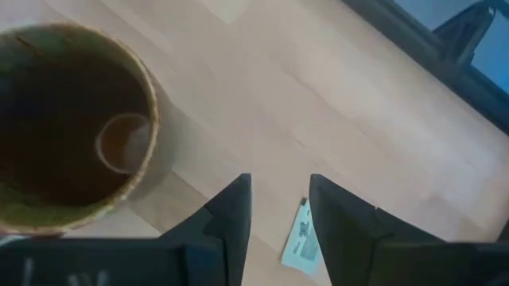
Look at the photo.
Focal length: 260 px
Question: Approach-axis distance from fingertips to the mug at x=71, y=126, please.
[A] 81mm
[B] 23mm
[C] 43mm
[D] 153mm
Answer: A

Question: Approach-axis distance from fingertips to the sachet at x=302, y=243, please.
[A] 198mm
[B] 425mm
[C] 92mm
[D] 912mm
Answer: C

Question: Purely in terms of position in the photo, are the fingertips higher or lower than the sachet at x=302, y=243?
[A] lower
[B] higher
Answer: B

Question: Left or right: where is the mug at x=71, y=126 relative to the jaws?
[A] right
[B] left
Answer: B

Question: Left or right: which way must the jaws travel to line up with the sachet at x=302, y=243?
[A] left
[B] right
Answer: B

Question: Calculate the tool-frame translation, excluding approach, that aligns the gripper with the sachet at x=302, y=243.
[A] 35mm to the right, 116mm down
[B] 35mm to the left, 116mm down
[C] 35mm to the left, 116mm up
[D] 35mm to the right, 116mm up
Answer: A

